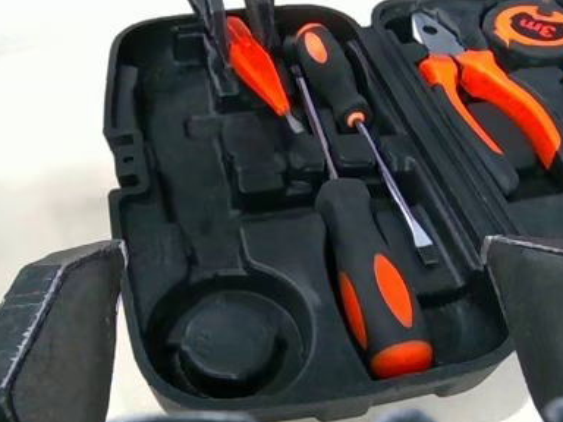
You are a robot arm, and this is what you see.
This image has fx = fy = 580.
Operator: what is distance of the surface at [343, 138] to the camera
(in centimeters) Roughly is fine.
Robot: The surface at [343, 138] sits about 27 cm away.
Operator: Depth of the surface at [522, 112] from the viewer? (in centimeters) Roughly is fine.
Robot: 28 cm from the camera.
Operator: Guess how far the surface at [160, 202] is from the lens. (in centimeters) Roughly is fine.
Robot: It's about 23 cm away.
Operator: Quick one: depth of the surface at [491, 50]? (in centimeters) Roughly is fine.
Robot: 32 cm, roughly.
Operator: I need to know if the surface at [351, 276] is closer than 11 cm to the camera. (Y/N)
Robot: N.
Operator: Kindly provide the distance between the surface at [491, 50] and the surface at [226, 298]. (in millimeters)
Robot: roughly 212 mm
